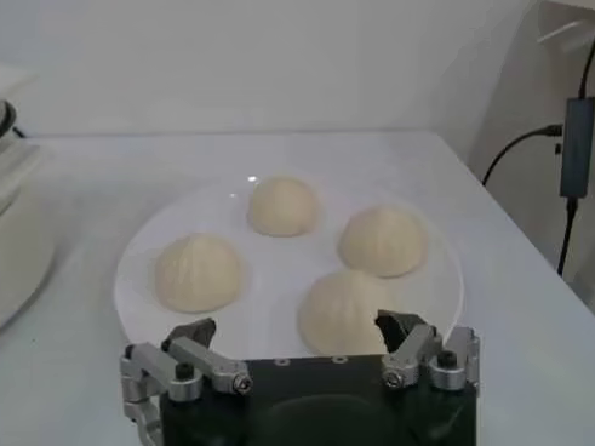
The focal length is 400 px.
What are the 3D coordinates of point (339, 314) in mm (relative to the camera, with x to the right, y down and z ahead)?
(32, 70, 306)

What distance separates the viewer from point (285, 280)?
1.246 feet

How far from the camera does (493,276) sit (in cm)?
39.6

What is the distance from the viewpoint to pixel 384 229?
384 millimetres

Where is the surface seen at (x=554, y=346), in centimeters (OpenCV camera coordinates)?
(20.5, 9.8, 32.6)

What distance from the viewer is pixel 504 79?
65.7cm

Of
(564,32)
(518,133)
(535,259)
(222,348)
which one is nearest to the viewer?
(222,348)

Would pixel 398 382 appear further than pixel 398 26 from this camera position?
No

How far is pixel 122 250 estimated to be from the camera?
0.42 metres

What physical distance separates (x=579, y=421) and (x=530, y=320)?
91mm

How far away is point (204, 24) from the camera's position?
586 millimetres

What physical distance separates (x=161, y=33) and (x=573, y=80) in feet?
2.12

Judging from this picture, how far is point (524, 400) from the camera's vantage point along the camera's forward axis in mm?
284

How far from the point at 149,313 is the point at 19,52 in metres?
0.53

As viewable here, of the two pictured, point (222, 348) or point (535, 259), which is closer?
point (222, 348)

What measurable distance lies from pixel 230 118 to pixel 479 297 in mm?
480

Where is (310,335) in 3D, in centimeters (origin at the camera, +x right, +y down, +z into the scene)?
(1.0, 8.9, 31.8)

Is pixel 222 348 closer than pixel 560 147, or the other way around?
pixel 222 348

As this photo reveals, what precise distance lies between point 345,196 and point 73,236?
12.78 inches

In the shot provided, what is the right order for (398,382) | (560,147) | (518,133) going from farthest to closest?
(518,133) > (560,147) > (398,382)

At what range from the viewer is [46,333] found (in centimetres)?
32.5

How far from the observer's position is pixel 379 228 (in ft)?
1.26

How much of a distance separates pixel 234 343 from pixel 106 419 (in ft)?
0.34
